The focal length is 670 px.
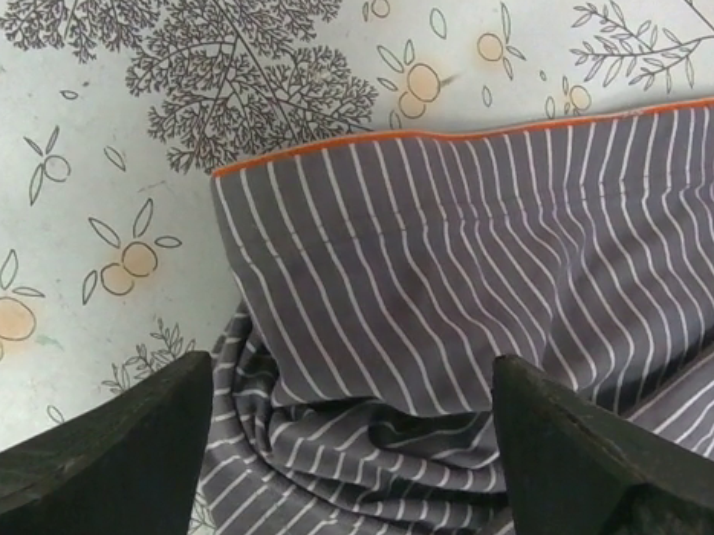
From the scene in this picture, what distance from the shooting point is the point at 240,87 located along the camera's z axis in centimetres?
18.5

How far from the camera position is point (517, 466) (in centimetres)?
12.4

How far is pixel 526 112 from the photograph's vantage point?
20.7 centimetres

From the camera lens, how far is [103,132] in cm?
17.7

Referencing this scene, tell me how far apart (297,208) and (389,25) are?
2.65 inches

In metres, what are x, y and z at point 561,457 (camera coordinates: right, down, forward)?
(0.030, 0.028, 0.097)

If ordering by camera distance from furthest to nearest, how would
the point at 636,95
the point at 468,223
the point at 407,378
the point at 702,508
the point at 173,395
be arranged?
the point at 636,95
the point at 468,223
the point at 407,378
the point at 173,395
the point at 702,508

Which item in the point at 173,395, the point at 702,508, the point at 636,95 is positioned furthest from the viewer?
the point at 636,95

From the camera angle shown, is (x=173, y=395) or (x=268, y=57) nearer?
(x=173, y=395)

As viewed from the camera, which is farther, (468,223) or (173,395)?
(468,223)

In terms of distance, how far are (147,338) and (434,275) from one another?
3.18 inches

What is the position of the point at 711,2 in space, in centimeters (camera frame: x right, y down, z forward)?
(11.7, -8.8, 22.1)

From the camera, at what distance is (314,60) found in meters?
0.190

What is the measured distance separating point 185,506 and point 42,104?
11.2 centimetres

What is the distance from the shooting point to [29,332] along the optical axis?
0.175 metres

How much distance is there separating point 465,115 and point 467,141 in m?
0.014

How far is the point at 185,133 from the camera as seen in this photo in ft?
0.597

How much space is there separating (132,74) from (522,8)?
117 millimetres

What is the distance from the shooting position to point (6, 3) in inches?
6.65

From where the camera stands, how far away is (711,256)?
207 mm

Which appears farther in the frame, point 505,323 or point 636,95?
point 636,95

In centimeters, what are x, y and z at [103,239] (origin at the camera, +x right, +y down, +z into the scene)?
(-6.9, -0.8, 17.8)

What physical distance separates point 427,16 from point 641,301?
0.105 metres
